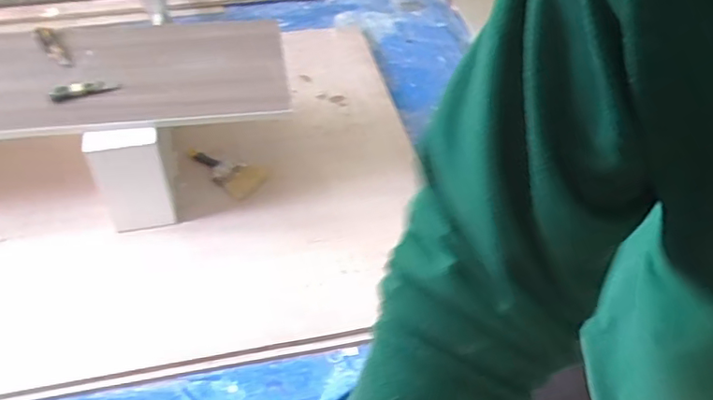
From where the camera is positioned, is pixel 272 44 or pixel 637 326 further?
pixel 272 44

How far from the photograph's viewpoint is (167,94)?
1323mm

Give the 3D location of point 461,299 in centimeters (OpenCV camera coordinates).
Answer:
(5.0, 4.8, 27.9)

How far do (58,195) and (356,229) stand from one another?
0.774 meters

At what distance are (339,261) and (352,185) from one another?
235mm

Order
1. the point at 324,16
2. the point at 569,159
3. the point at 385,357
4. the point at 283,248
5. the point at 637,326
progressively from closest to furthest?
the point at 569,159, the point at 385,357, the point at 637,326, the point at 283,248, the point at 324,16

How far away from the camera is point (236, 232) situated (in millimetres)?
1418

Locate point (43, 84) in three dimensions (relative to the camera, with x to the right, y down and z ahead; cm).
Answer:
(-69.1, -25.5, 129.2)

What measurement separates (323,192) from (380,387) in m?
1.225

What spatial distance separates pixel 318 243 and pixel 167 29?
2.075 ft

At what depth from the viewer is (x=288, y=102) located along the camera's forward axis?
138.7 centimetres

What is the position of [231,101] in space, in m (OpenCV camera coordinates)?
(-0.283, -0.223, 1.325)

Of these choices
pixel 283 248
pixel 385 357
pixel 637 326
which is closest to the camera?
pixel 385 357

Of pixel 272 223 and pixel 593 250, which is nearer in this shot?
pixel 593 250

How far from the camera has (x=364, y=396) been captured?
0.298m

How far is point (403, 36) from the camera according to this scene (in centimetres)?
204.9

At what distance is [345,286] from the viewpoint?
4.388ft

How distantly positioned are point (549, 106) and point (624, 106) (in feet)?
0.088

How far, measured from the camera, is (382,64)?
1.948 metres

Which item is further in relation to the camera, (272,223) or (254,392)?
(272,223)

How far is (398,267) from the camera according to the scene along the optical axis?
298mm

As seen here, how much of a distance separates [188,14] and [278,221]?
3.400ft

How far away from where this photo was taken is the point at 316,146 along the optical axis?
1.606 metres
